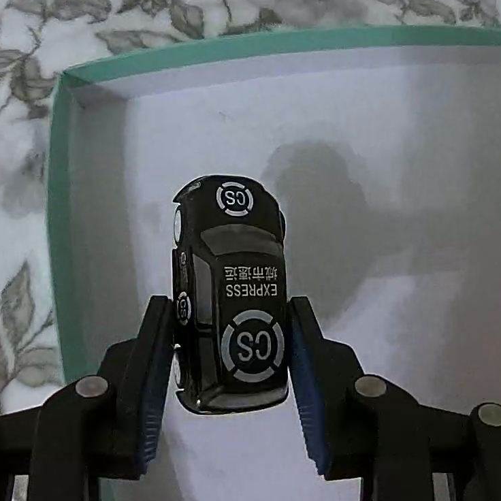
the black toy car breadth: 30 millimetres
